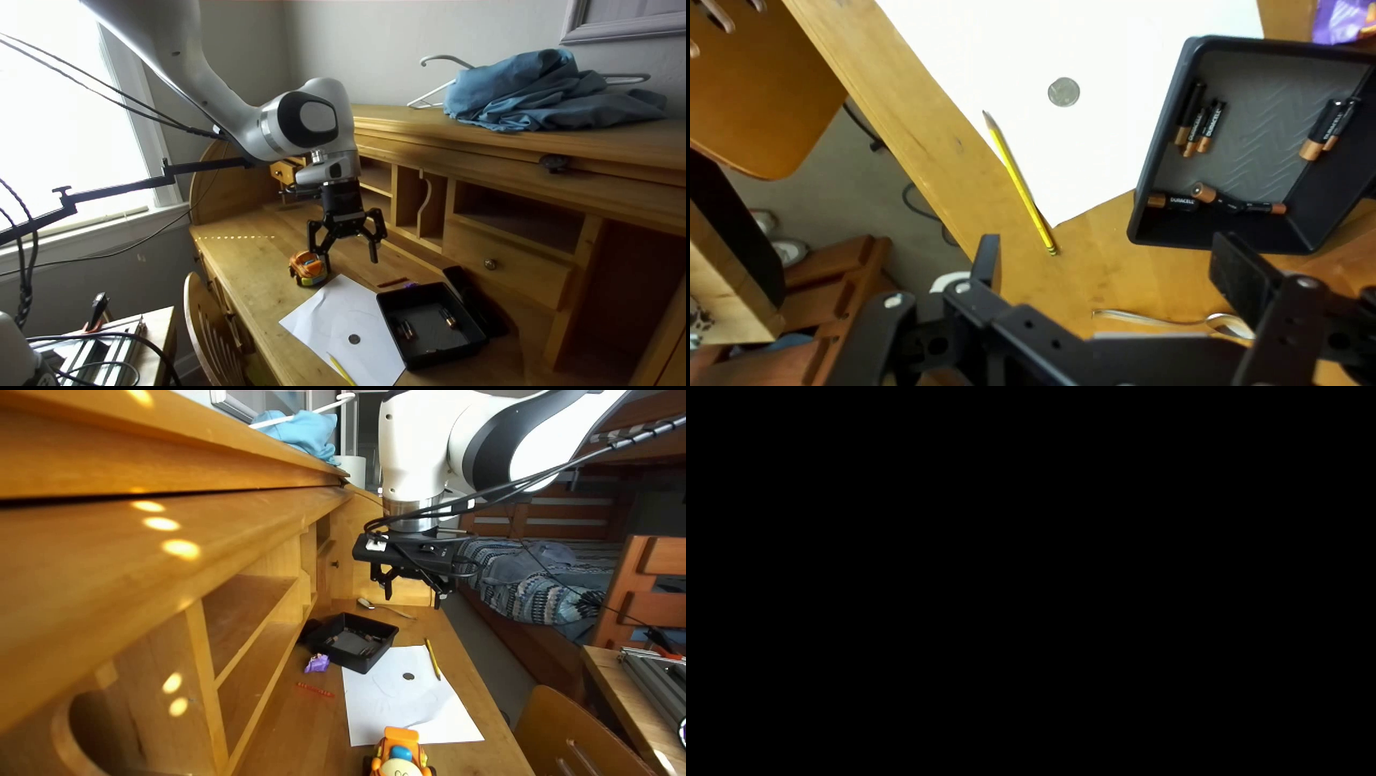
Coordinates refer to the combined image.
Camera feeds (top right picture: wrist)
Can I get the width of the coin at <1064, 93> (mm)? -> 25
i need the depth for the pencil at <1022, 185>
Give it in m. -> 0.357
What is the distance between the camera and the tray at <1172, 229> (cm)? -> 34.8
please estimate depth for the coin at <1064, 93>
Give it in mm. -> 303
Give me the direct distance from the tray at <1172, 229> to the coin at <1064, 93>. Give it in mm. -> 154
